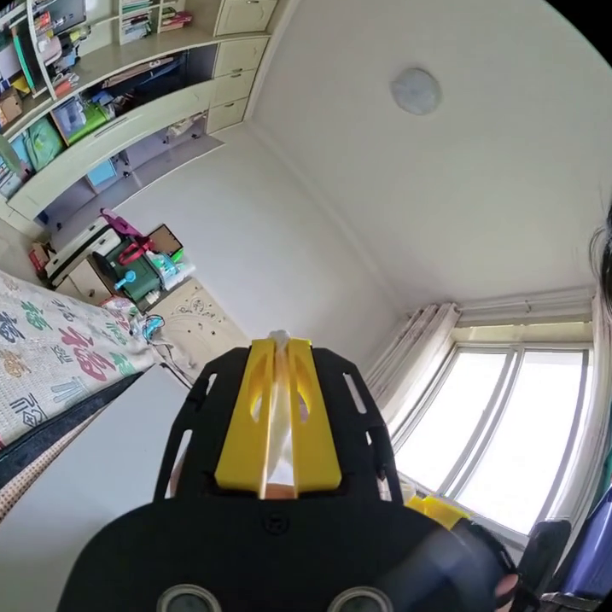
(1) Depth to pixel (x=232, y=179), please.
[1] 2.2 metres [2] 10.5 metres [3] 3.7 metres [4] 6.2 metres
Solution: 3
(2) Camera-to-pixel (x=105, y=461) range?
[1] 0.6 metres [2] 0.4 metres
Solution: 2
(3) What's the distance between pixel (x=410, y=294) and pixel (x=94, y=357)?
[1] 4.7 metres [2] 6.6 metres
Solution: 1
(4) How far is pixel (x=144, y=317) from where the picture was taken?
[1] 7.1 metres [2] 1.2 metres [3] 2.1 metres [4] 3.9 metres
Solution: 3
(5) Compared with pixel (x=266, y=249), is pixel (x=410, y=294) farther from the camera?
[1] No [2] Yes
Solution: 2
